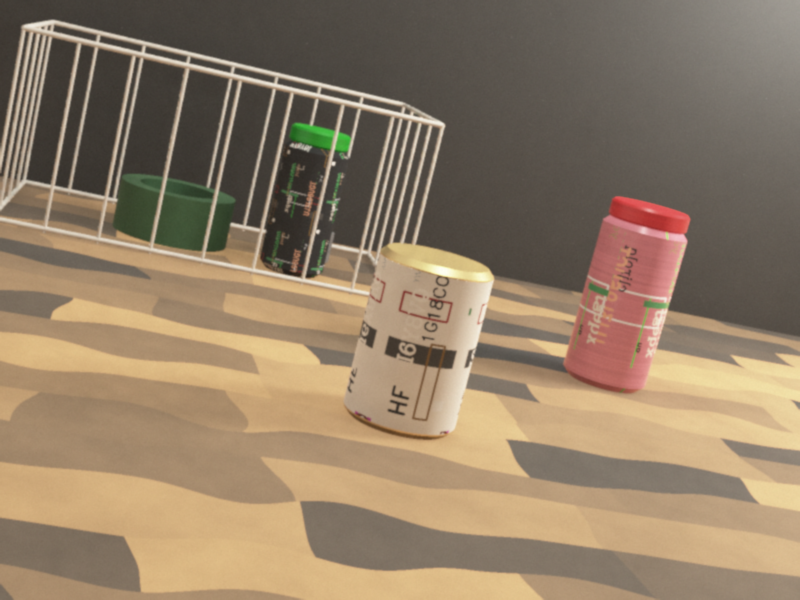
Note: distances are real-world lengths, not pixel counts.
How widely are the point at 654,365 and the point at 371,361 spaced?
482mm

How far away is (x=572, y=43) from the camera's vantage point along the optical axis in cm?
142.2

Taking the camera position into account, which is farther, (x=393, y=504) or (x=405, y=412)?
(x=405, y=412)

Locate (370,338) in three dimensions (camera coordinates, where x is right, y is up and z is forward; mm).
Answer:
(-18, -24, 779)

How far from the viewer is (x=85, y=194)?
132.3 cm

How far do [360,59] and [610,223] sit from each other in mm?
460

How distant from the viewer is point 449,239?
1.449 metres

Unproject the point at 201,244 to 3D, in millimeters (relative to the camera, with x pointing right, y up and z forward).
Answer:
(-189, 53, 1192)

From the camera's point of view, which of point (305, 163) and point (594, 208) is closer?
point (305, 163)

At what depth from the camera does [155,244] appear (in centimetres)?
117.5

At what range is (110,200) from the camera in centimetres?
132.9

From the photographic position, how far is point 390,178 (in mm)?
1416

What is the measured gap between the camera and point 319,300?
43.66 inches

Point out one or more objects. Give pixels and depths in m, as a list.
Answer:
- can [417, 341]: 0.764 m
- jar [304, 201]: 1.163 m

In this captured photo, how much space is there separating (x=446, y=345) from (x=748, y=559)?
0.215 metres

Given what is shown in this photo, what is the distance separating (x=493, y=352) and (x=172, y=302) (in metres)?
0.279

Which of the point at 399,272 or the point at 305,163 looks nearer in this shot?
the point at 399,272

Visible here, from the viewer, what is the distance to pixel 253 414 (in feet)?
2.472
